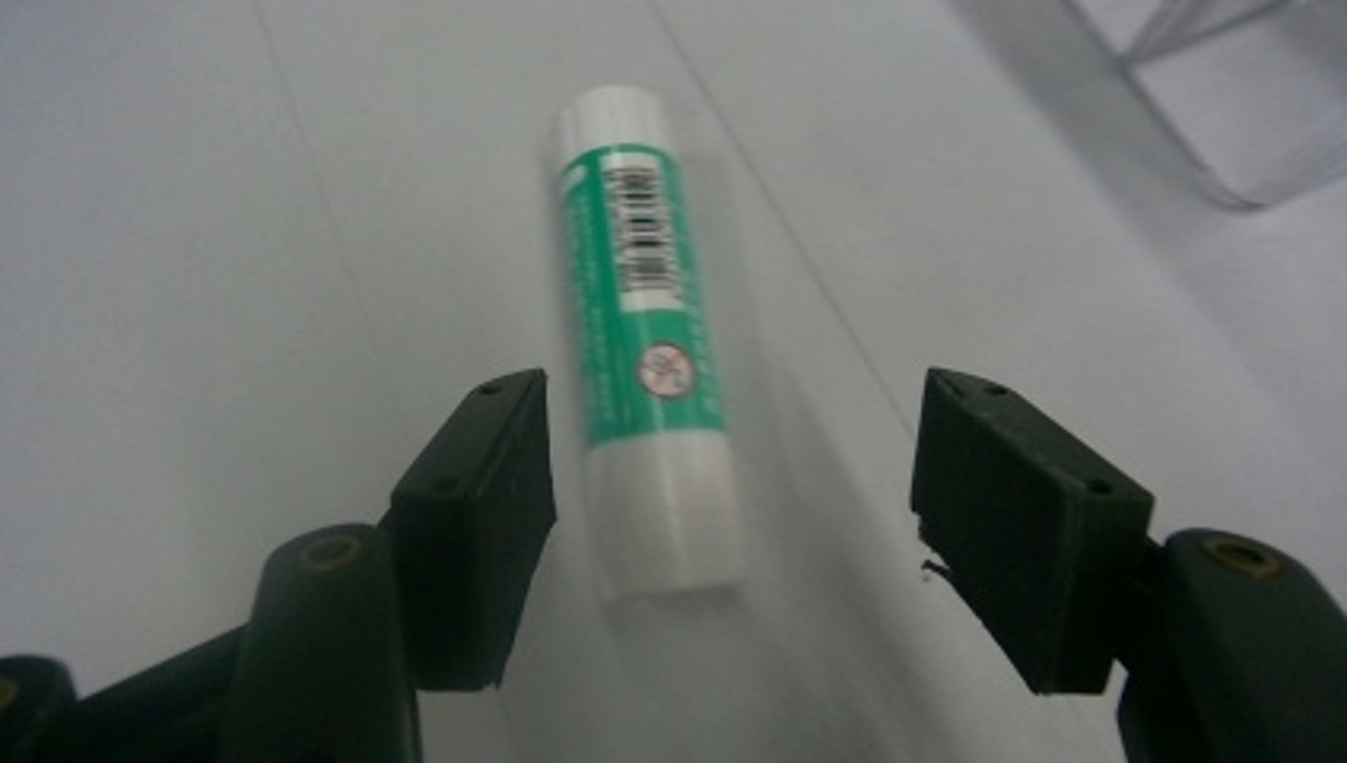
Any idea how wide the glue stick is?
About 2.2 cm

How far is the glue stick from where the picture was taken?
About 11.0 cm

